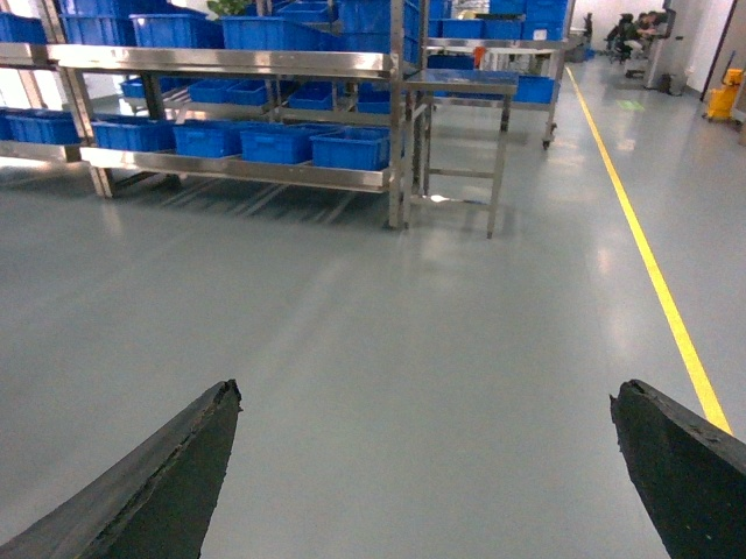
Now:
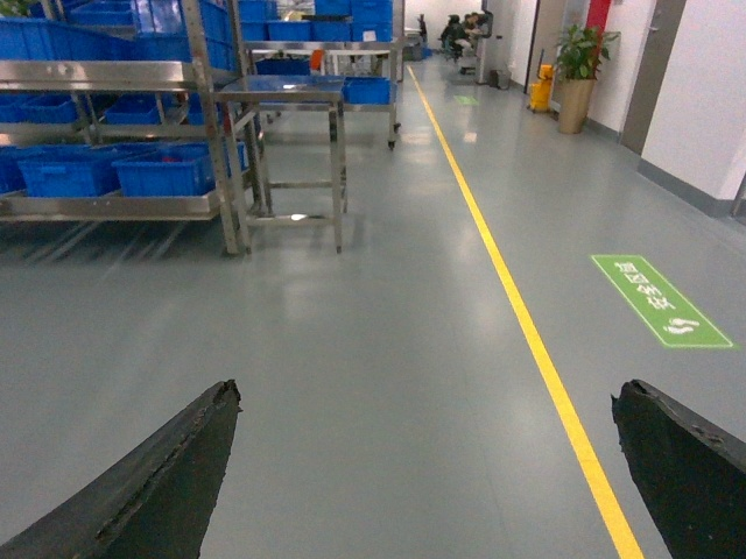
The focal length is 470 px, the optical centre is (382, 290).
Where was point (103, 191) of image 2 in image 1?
[298, 160]
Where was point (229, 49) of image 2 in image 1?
[413, 44]
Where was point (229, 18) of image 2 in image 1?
[419, 16]
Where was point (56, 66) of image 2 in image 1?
[285, 55]
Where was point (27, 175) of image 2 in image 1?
[244, 142]
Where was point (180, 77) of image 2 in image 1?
[379, 66]
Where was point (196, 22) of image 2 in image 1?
[400, 20]
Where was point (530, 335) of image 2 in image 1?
[681, 339]
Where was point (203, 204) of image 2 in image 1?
[377, 179]
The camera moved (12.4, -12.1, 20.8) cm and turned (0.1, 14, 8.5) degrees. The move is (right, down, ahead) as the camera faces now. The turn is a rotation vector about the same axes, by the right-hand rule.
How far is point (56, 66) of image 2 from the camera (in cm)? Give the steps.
Match in image 1: (285, 55)
Lens distortion: small
With the camera's turn undone = (285, 55) rotated by (-0.1, -14, -8.5) degrees = (118, 61)
Shift in x = 118 - 56 = 62 px
Pixels from centre = 118 - 382 = -264 px
Depth = (focal length * move right - pixels from centre * move ahead) / shift = (470 * 12.4 - (-264) * 20.8) / 62 = (5828 - (-5491.2)) / 62 = 11319.2 / 62 = 182.6 cm
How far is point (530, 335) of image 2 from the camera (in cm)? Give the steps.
Match in image 1: (681, 339)
Lens distortion: small
With the camera's turn undone = (681, 339) rotated by (-0.1, -14, -8.5) degrees = (543, 302)
Shift in y = 302 - 335 = -33 px
Pixels from centre = 302 - 290 = 12 px
Depth = (focal length * move down - pixels from centre * move ahead) / shift = (470 * (-12.1) - 12 * 20.8) / (-33) = (-5687 - 249.6) / (-33) = -5936.6 / (-33) = 179.9 cm
